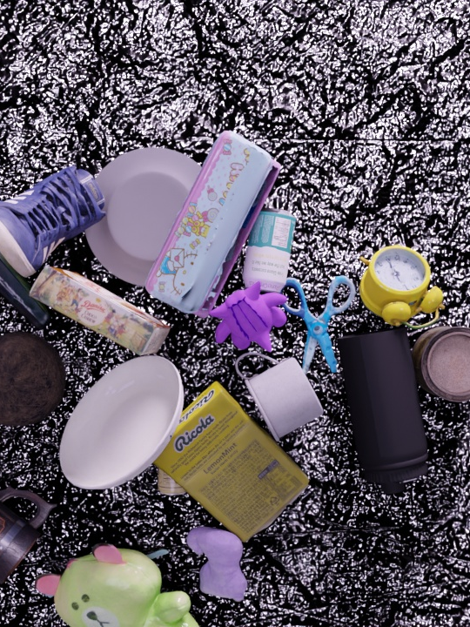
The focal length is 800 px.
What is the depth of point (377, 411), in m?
0.93
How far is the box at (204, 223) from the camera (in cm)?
96.5
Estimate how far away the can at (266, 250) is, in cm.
99.4
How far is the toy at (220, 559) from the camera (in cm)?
99.6
